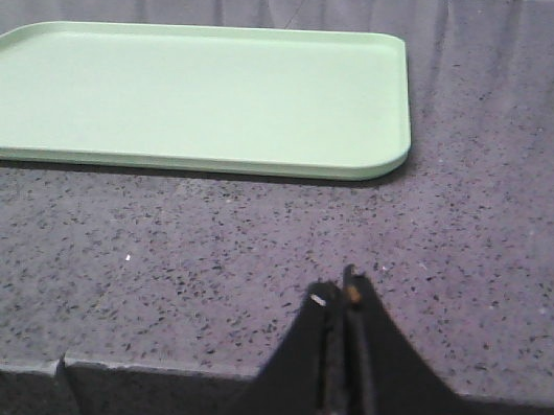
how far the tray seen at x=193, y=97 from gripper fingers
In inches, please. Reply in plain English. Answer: Distance is 11.8 inches.
